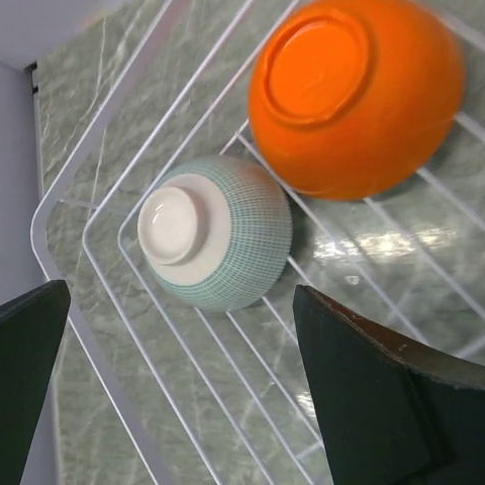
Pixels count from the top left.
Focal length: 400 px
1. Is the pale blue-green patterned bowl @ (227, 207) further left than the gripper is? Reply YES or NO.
NO
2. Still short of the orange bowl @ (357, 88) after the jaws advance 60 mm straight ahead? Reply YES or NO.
YES
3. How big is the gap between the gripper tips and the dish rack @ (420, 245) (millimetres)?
163 mm
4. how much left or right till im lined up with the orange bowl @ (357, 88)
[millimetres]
Right by 78 mm
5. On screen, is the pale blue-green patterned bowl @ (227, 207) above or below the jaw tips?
Above
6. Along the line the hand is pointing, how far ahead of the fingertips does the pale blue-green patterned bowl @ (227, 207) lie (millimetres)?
86 mm
